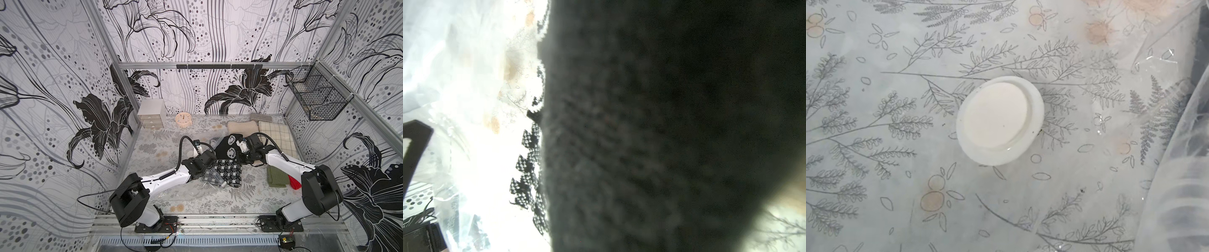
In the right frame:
Looking through the camera, the spot at pixel (976, 4) is about 0.269 m away.
The distance from the camera to the spot at pixel (830, 168) is 0.250 m.
The distance from the camera to the spot at pixel (1027, 231) comes out to 0.216 m.
The distance from the camera to the spot at pixel (870, 36) comes out to 0.274 m.
